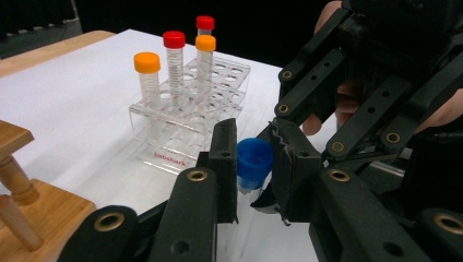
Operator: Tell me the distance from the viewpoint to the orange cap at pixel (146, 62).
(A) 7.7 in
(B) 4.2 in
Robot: A
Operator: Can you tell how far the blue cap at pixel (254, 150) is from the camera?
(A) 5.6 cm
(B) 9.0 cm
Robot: B
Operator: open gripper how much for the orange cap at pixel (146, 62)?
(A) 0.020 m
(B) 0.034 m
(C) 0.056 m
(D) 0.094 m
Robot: A
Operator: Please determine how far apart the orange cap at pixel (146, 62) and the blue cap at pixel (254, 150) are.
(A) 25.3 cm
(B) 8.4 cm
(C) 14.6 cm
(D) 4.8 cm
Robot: C
